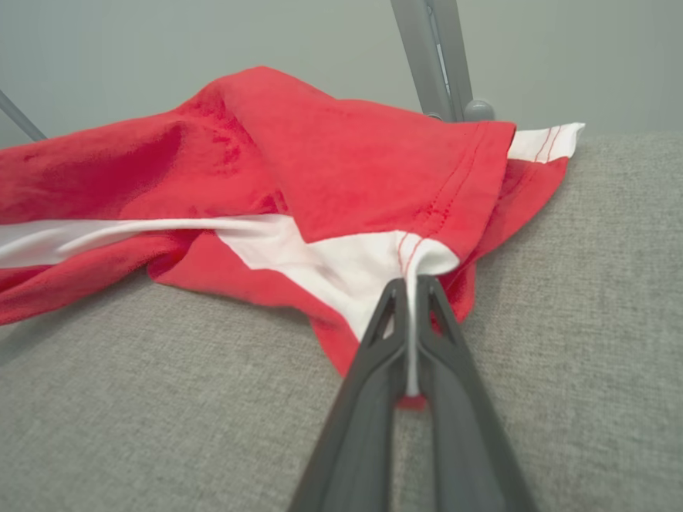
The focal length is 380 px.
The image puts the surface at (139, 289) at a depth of 21.2cm.
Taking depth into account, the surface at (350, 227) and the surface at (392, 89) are 43.3cm apart.
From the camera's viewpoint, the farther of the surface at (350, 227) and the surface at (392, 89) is the surface at (392, 89).
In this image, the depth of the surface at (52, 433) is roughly 16.2cm.
